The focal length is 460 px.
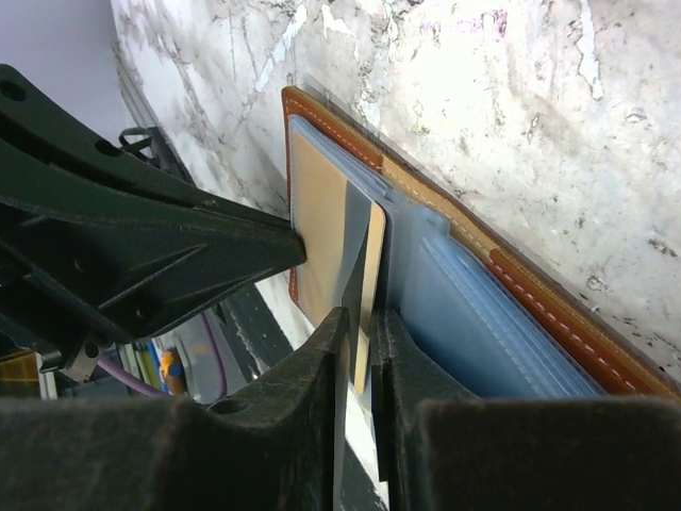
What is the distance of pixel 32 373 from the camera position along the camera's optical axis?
2431mm

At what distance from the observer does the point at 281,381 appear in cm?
8.7

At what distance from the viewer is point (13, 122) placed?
161mm

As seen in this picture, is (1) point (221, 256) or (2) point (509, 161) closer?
(2) point (509, 161)

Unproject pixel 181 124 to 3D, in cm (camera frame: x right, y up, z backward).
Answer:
(-12.1, 10.1, -36.8)

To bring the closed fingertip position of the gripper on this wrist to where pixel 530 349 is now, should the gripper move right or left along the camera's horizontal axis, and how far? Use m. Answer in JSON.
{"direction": "right", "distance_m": 0.031}

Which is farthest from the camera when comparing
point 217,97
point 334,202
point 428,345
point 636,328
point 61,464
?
point 217,97

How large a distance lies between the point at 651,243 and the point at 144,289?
0.581 ft

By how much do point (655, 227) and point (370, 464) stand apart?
0.559 feet

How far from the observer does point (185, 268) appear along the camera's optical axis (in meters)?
0.185

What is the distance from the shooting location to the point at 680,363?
0.071 metres

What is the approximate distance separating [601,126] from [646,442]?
61mm

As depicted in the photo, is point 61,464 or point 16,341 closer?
point 61,464

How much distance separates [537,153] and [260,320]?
0.249 m

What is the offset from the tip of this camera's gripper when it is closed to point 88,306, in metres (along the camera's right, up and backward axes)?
(-0.100, 0.001, -0.029)

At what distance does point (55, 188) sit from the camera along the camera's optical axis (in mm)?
158

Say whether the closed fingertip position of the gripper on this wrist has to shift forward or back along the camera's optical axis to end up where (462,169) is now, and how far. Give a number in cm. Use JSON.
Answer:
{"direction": "back", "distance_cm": 4.3}

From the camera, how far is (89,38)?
0.576 metres

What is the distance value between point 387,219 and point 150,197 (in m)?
0.099

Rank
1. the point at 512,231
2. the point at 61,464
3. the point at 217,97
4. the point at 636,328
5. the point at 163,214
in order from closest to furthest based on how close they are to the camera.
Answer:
the point at 61,464, the point at 636,328, the point at 512,231, the point at 163,214, the point at 217,97

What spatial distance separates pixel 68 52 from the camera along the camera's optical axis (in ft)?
1.887

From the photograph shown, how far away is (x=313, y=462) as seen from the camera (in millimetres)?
66

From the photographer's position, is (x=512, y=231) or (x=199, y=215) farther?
(x=199, y=215)

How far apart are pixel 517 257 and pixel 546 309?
0.54 inches

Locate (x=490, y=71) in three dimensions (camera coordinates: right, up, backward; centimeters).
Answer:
(3.1, 3.8, -9.2)

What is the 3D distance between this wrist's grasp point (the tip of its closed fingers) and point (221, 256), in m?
0.064

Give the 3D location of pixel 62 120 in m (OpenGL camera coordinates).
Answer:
(-0.099, 0.048, -0.174)
